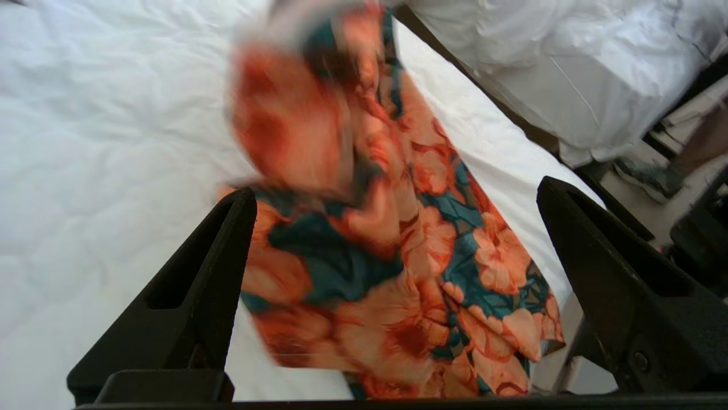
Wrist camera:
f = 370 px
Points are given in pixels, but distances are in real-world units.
1. How far is the spot at pixel 545,269 located from the spot at pixel 683,190? Answer in a sentence.
The distance is about 1.512 metres.
2. need distance the spot at pixel 294,390 to the spot at pixel 173,232
Tell me briefly.
Approximately 0.210 metres.
3. Is the gap between the camera and the spot at pixel 545,269 smaller than 1 metre? (yes/no)
Yes.
4. Which of the spot at pixel 173,232 and the spot at pixel 683,190 is at the greater distance from the camera? Answer in a sentence.
The spot at pixel 683,190 is more distant.
5. How do the spot at pixel 623,200 and the spot at pixel 53,63 compare, which is closer to the camera? Tell me briefly.
the spot at pixel 53,63
